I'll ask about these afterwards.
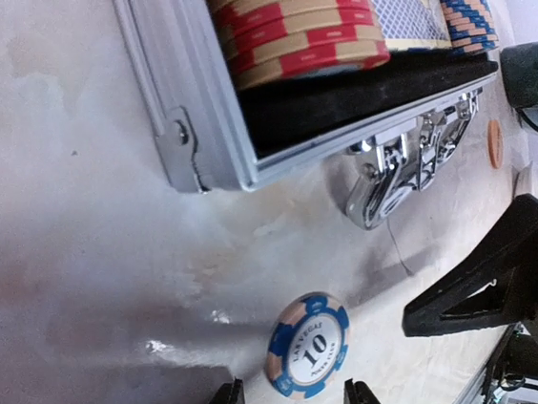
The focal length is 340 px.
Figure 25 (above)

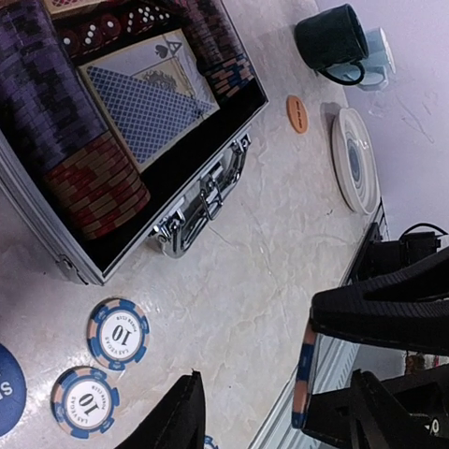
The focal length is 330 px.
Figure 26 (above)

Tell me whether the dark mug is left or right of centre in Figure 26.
right

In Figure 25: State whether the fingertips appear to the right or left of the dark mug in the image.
left

